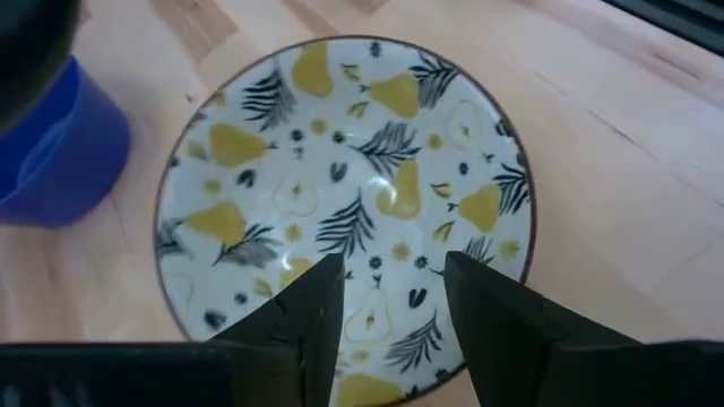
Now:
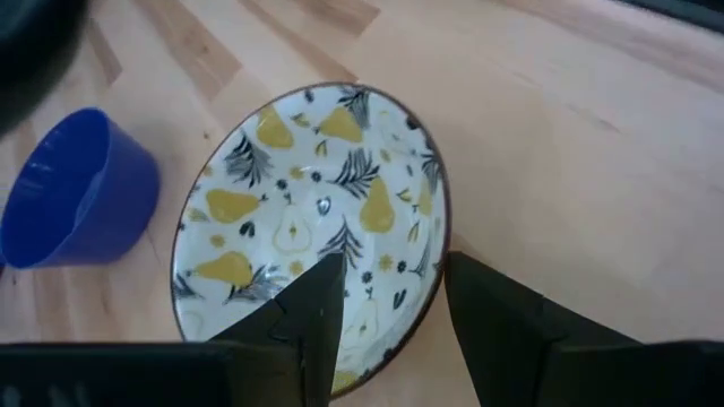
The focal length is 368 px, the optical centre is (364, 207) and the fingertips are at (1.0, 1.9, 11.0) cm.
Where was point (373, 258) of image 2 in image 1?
[386, 243]
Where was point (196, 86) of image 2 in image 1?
[183, 44]
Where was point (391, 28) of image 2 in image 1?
[406, 13]
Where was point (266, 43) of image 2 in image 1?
[267, 9]
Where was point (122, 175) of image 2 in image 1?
[91, 129]
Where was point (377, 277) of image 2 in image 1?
[388, 265]
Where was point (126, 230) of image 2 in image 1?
[87, 190]
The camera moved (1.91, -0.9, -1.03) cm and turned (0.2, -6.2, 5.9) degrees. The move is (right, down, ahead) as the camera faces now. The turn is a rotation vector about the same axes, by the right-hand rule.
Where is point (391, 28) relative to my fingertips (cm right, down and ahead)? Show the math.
In image 1: (406, 13)
Lens distortion: small
Without the rotation = (406, 13) rotated by (-0.2, 6.2, -5.9) degrees = (426, 6)
Parallax in x = 426 - 391 = 35 px
Pixels from centre = 426 - 364 = 62 px
Depth = (focal length * move right - pixels from centre * move ahead) / parallax = (368 * 1.91 - 62 * (-1.03)) / 35 = (702.88 - (-63.86)) / 35 = 766.74 / 35 = 21.9 cm
Right of the camera = (x - centre x) * depth / focal length = (391 - 364) * 21.9 / 368 = 1.6 cm
Down from the camera = (y - centre y) * depth / focal length = (28 - 207) * 21.9 / 368 = -10.7 cm
From the fingertips = (right, down, depth) - fingertips = (1.6, -10.7, 21.9) - (1.0, 1.9, 11.0) = (0.6, -12.6, 10.9) cm
Would the fingertips close on that exact spot? no
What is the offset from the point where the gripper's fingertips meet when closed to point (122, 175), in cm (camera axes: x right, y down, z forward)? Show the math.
In image 1: (91, 129)
Lens distortion: small
Without the rotation = (91, 129) rotated by (-0.2, 6.2, -5.9) degrees = (143, 160)
Parallax in x = 143 - 122 = 21 px
Pixels from centre = 143 - 364 = -221 px
Depth = (focal length * move right - pixels from centre * move ahead) / parallax = (368 * 1.91 - (-221) * (-1.03)) / 21 = (702.88 - 227.63) / 21 = 475.25 / 21 = 22.6 cm
Right of the camera ~ -15.1 cm
Down from the camera ~ -2.0 cm
From the fingertips = (right, down, depth) - fingertips = (-15.1, -2.0, 22.6) - (1.0, 1.9, 11.0) = (-16.1, -3.9, 11.6) cm
Would the fingertips close on that exact spot? no
